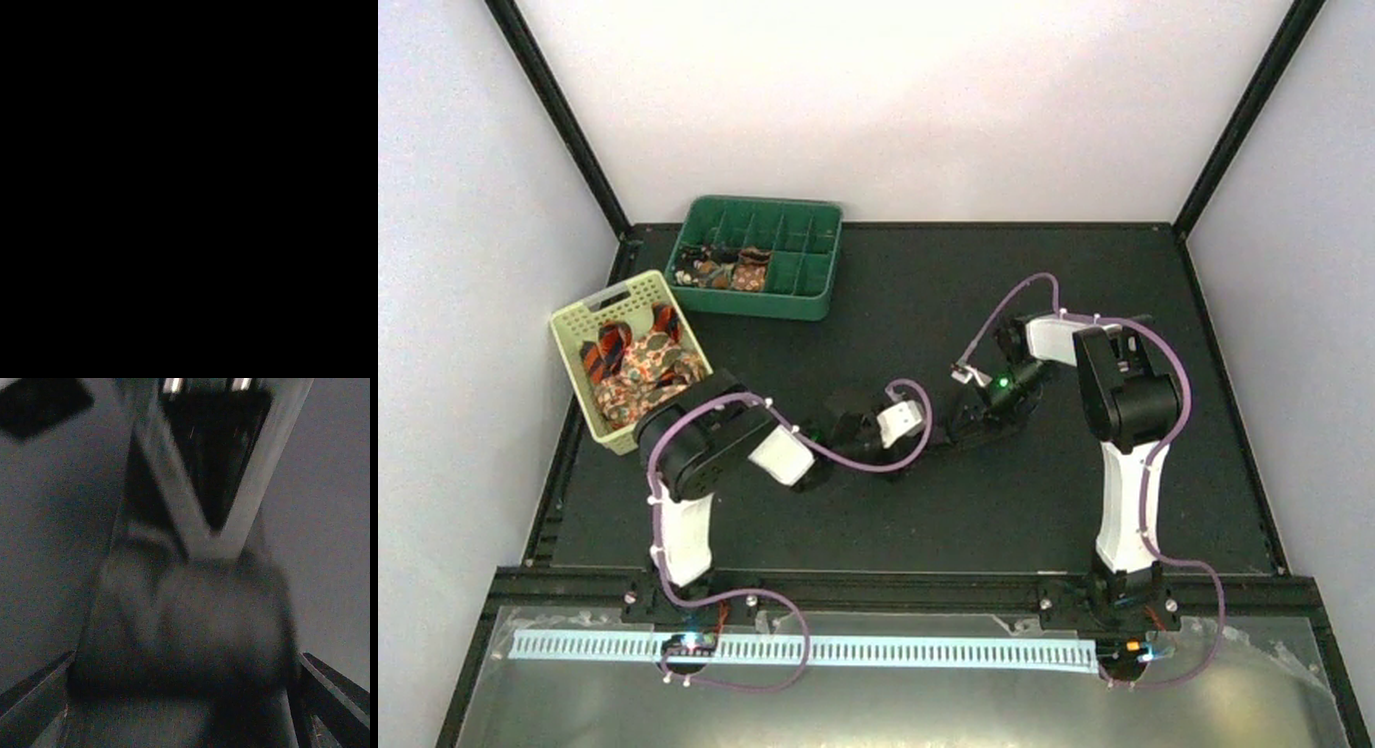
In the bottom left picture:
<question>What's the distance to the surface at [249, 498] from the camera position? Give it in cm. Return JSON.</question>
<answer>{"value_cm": 10.7}</answer>
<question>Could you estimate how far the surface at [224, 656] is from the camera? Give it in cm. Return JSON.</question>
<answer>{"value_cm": 10.9}</answer>
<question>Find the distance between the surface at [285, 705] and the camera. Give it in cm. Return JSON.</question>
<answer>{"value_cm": 8.3}</answer>
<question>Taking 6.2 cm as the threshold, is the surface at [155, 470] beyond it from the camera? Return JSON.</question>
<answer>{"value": true}</answer>
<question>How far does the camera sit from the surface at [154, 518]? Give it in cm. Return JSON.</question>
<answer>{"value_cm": 14.1}</answer>
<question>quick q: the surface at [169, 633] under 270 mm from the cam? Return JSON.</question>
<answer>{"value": true}</answer>
